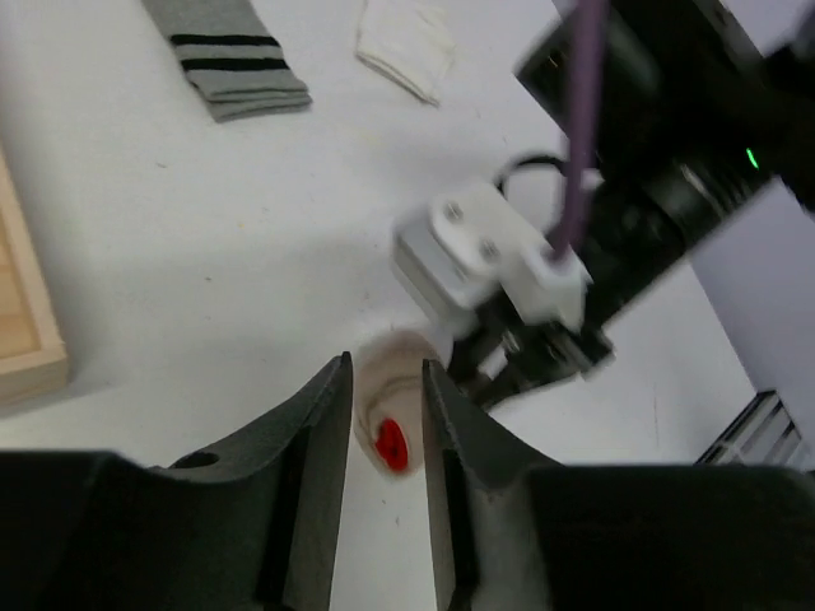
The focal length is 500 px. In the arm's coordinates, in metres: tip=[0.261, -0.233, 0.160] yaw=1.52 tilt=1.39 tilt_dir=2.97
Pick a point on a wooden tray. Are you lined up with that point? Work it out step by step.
Wooden tray: pixel (35, 363)
Going straight down, the gripper lands at: (230, 447)
Offset right in the picture: about -0.091 m
Offset up in the picture: about 0.012 m
Picture right, in the arm's axes = (cos(yaw), sin(yaw)) = (cos(1.52), sin(1.52)) = (0.051, 0.999)
Picture up, in the arm's axes = (-sin(yaw), cos(yaw)) = (-0.999, 0.051)
Move = offset right * picture right + offset up * picture up = -0.091 * (0.051, 0.999) + 0.012 * (-0.999, 0.051) = (-0.017, -0.090) m
Goal = tip + move = (0.261, -0.233) + (-0.017, -0.090) = (0.244, -0.323) m
Distance to move = sqrt((-0.017)^2 + (-0.090)^2) = 0.092 m
Lined up (within 0.02 m)? 0.092 >= 0.02, so no
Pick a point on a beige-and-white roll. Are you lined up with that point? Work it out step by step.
Beige-and-white roll: pixel (389, 372)
Going straight down, the gripper lands at: (230, 447)
Offset right in the picture: about 0.094 m
Offset up in the picture: about 0.061 m
Picture right, in the arm's axes = (cos(yaw), sin(yaw)) = (cos(1.52), sin(1.52)) = (0.051, 0.999)
Picture up, in the arm's axes = (-sin(yaw), cos(yaw)) = (-0.999, 0.051)
Move = offset right * picture right + offset up * picture up = 0.094 * (0.051, 0.999) + 0.061 * (-0.999, 0.051) = (-0.056, 0.097) m
Goal = tip + move = (0.261, -0.233) + (-0.056, 0.097) = (0.205, -0.136) m
Distance to move = sqrt((-0.056)^2 + 0.097^2) = 0.112 m
Lined up (within 0.02 m)? 0.112 >= 0.02, so no
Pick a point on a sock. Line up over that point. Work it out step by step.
Sock: pixel (227, 54)
Going straight down, the gripper lands at: (230, 447)
Offset right in the picture: about -0.053 m
Offset up in the picture: about 0.252 m
Picture right, in the arm's axes = (cos(yaw), sin(yaw)) = (cos(1.52), sin(1.52)) = (0.051, 0.999)
Picture up, in the arm's axes = (-sin(yaw), cos(yaw)) = (-0.999, 0.051)
Move = offset right * picture right + offset up * picture up = -0.053 * (0.051, 0.999) + 0.252 * (-0.999, 0.051) = (-0.254, -0.040) m
Goal = tip + move = (0.261, -0.233) + (-0.254, -0.040) = (0.007, -0.273) m
Distance to move = sqrt((-0.254)^2 + (-0.040)^2) = 0.257 m
Lined up to begin with (within 0.02 m)? 0.257 >= 0.02, so no
